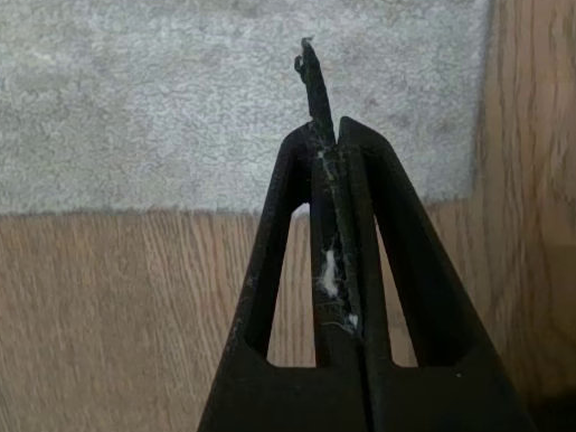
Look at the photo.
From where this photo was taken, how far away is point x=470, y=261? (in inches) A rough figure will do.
21 inches
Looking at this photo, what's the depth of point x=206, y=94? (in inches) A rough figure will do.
18 inches
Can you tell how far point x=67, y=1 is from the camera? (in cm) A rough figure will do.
43 centimeters
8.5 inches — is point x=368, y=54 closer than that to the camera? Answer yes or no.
no
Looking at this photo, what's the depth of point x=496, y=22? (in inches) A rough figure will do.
18 inches
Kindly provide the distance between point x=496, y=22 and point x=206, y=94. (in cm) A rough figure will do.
19 centimeters
